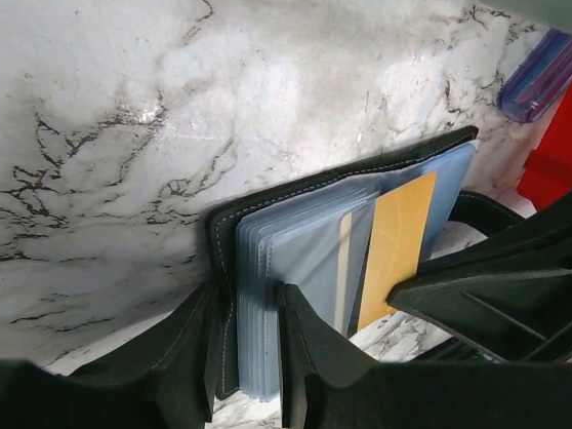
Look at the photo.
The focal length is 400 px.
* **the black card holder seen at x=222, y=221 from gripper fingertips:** 31 millimeters
